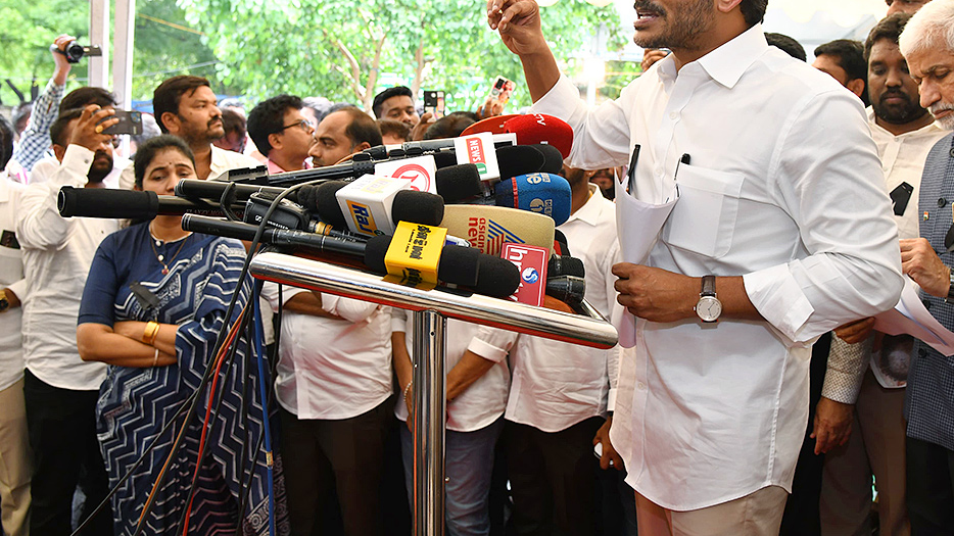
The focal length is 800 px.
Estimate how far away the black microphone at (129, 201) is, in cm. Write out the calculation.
Edge pixels: (58, 201), (219, 209)
Real span across the line of sight ≈ 23.0 cm
Span in the image = √((219 - 58)² + (209 - 201)²) = 161 px
Depth = focal length × real span / span in the image = 800 × 23.0 / 161 = 114.3 cm
